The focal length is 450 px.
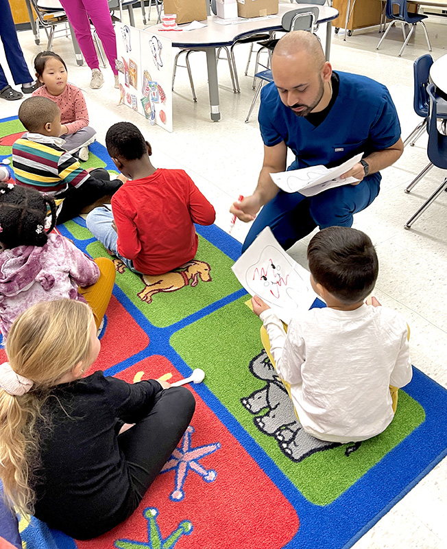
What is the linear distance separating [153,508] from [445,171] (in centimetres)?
280

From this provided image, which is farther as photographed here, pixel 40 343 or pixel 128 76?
pixel 128 76

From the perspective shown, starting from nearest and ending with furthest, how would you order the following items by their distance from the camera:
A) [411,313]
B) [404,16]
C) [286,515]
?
[286,515] → [411,313] → [404,16]

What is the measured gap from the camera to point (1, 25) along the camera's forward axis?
4.38 meters

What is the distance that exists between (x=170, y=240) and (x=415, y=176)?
6.14ft

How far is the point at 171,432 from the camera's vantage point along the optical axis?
4.77 ft

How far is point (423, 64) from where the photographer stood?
8.67ft

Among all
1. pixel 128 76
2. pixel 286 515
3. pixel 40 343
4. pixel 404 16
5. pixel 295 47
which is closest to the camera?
pixel 40 343

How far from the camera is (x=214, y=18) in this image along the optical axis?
14.0ft

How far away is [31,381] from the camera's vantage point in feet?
3.73

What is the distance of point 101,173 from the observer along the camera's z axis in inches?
116

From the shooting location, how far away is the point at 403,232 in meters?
2.54

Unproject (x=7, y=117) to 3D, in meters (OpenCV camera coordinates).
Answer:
(-2.01, -1.46, 4.17)

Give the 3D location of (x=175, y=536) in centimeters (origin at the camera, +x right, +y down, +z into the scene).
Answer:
(-14, 79, 134)

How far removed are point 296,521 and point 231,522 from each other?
20 centimetres

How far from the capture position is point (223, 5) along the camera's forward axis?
4.11 meters

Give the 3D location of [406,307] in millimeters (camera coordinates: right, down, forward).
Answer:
(841, 150, 2064)

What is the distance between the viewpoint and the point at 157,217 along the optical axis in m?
2.04

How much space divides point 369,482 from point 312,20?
368cm

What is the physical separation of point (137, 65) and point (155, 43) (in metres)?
0.41

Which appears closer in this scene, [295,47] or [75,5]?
[295,47]

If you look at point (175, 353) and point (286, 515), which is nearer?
point (286, 515)

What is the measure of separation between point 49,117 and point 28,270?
1.28 meters
